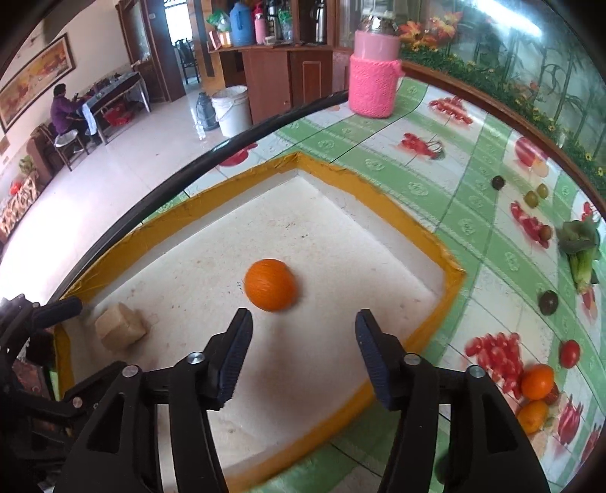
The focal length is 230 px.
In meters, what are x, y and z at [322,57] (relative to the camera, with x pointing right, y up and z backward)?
(0.118, 1.075, -0.946)

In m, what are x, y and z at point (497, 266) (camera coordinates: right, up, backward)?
(0.195, -0.013, -0.170)

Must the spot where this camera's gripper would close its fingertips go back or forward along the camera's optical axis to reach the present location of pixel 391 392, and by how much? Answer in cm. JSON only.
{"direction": "back", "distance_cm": 6.5}

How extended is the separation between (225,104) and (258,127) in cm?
153.2

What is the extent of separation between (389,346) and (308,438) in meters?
0.065

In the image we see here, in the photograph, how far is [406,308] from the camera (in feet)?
0.511

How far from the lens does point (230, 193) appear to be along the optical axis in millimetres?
198

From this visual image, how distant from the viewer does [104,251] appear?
189 millimetres

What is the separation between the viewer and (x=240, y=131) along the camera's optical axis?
5.352 feet

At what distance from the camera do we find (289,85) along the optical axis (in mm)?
1107

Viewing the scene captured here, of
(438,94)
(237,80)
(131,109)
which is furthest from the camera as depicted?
(131,109)

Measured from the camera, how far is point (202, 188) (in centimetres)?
23.4

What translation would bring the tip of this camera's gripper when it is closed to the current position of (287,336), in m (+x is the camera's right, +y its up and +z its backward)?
(-0.010, -0.020, -0.022)

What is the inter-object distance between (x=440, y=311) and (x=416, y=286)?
0.165ft

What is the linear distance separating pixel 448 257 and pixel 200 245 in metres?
0.195

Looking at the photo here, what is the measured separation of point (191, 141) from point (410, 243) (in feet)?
6.924

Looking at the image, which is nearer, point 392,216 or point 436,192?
point 392,216

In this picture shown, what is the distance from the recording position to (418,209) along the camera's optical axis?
0.208 m

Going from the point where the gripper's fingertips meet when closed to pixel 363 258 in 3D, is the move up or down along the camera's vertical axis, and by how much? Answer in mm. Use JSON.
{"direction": "up", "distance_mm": 32}

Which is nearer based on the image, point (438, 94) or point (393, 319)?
point (393, 319)

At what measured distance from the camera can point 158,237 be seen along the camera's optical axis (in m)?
0.174

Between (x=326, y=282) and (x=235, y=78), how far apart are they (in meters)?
2.075

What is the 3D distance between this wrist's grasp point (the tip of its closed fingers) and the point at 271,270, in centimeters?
3.9

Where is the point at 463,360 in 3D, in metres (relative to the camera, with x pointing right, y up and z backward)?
(0.123, -0.082, -0.131)

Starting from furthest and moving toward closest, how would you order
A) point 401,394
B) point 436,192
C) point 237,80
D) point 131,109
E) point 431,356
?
1. point 131,109
2. point 237,80
3. point 436,192
4. point 431,356
5. point 401,394

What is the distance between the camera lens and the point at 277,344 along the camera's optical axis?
148 millimetres

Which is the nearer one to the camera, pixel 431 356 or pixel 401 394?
pixel 401 394
